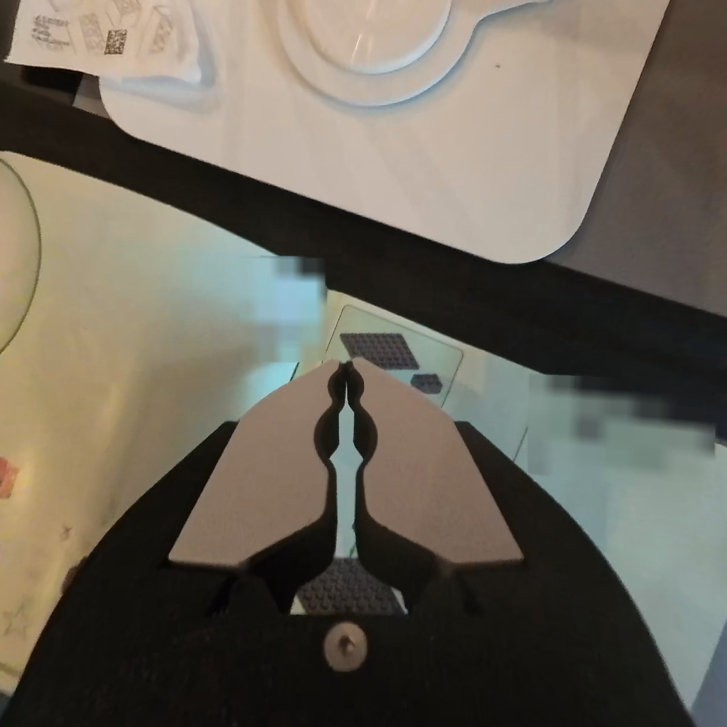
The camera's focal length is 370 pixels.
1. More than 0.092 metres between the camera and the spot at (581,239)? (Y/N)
Y
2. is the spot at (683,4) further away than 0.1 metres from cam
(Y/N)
Y
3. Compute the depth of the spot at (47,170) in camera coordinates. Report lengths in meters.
0.129 metres
